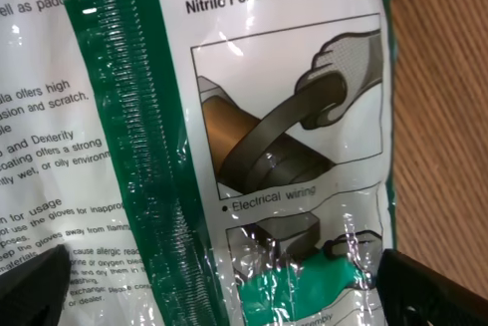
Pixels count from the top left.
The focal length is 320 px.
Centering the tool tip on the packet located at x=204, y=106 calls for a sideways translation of 0.004 metres to the left.
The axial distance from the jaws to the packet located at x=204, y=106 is 0.006 metres.
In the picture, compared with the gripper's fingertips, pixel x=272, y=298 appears lower.
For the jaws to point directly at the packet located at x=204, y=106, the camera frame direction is up.
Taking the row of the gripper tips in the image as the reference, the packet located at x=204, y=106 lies above it.
